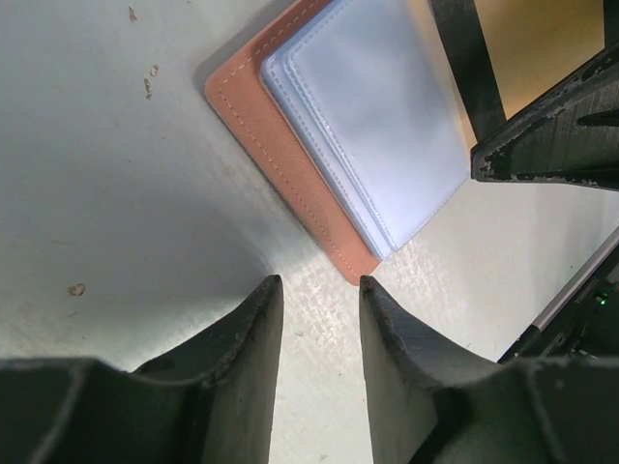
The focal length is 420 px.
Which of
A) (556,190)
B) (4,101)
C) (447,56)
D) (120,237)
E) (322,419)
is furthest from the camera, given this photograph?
(556,190)

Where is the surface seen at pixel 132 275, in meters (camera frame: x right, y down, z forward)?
(-0.051, 0.013, 0.120)

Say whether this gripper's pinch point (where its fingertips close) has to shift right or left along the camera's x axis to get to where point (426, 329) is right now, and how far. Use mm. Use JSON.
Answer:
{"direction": "right", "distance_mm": 23}

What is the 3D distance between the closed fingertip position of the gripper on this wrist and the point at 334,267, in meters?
0.020

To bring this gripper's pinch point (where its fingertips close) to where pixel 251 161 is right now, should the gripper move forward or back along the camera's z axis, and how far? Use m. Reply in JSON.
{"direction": "back", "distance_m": 0.020}

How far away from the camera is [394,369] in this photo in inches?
2.80

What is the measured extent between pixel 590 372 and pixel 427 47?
0.449 feet

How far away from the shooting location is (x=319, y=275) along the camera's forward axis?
0.539ft

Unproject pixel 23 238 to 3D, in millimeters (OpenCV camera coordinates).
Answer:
(-69, 1, 102)

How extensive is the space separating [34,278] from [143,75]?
0.190 feet

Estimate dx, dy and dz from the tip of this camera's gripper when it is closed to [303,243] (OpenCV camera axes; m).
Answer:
(-0.006, -0.014, 0.004)

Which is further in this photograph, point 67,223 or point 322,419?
point 322,419

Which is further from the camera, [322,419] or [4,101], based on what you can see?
[322,419]

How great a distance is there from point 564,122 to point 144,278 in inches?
5.19

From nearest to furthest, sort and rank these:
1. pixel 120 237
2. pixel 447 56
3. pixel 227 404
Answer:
1. pixel 227 404
2. pixel 120 237
3. pixel 447 56

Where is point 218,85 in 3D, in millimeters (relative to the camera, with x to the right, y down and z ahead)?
(-24, -39, 112)

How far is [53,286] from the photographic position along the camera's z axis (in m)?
0.109

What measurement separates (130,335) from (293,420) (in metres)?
0.097

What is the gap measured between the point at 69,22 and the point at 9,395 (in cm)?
8.7

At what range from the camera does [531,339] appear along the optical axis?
12.87 inches

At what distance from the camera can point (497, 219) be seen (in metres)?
0.231

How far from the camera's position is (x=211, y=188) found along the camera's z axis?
12.4 centimetres

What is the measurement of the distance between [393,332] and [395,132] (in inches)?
3.19

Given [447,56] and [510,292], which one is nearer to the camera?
[447,56]

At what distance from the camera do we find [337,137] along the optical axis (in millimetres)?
133

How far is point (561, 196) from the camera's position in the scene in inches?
10.59

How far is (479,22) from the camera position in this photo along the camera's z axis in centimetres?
14.7
